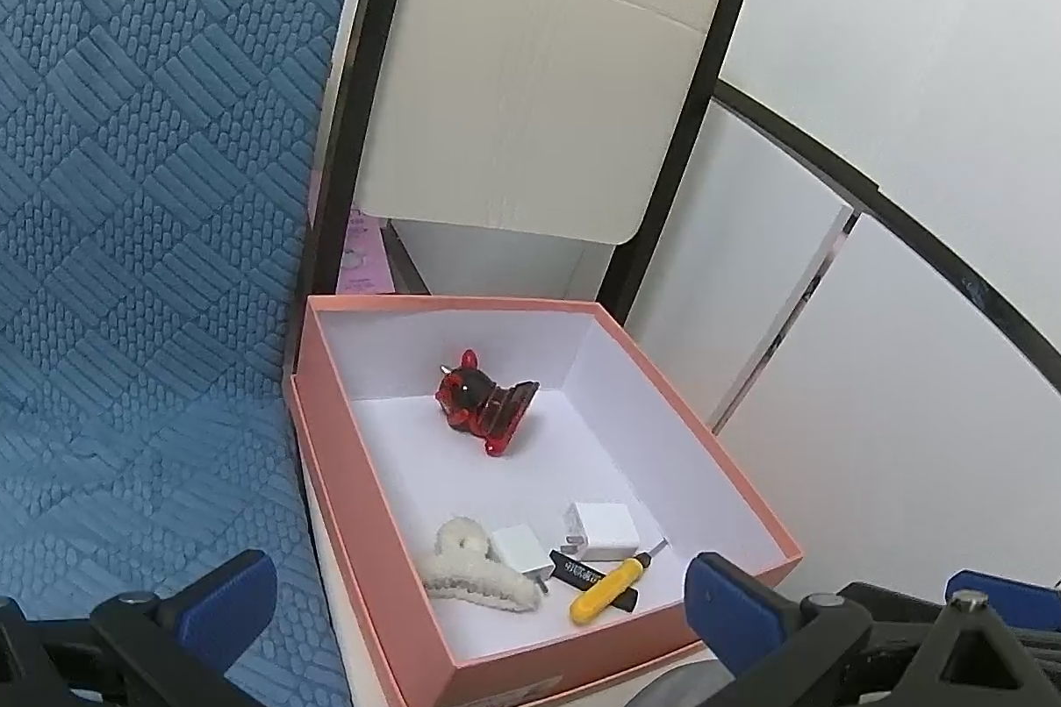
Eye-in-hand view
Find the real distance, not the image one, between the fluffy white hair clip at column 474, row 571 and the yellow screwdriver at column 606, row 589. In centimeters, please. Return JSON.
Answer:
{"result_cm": 10.7}
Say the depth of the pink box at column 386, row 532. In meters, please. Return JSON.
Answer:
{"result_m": 0.384}
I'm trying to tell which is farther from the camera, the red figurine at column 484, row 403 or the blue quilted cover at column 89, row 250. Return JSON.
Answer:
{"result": "red figurine"}
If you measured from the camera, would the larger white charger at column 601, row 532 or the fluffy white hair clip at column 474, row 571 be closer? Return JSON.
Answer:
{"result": "fluffy white hair clip"}
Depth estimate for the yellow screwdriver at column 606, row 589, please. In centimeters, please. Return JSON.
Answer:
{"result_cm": 49.9}
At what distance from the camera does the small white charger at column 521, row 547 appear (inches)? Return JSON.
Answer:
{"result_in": 20.1}
